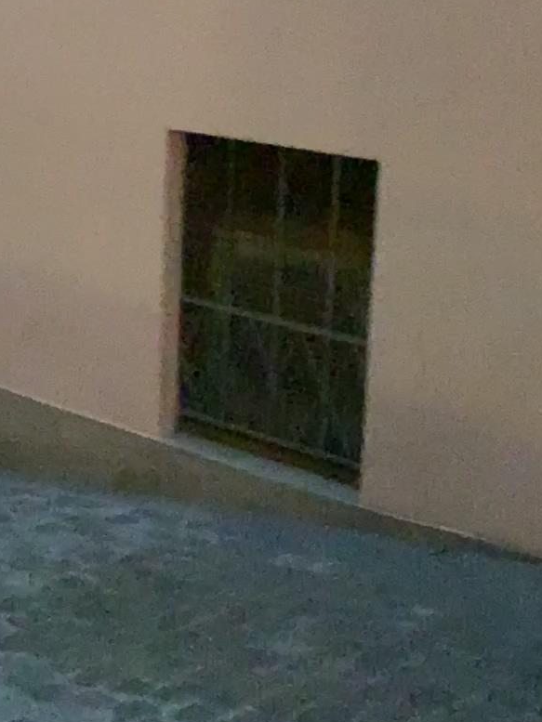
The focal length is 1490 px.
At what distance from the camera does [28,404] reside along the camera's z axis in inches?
190

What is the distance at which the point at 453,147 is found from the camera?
366cm

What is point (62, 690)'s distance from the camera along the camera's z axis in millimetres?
3176

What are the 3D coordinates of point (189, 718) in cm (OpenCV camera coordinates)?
(-16, 70, 302)

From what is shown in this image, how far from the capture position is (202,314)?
4470 mm

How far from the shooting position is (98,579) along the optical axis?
12.6 feet

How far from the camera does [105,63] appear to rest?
4.34 meters

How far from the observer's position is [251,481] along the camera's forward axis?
14.4ft

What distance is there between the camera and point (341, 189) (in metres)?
3.95

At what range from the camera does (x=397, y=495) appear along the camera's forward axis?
3.98 metres
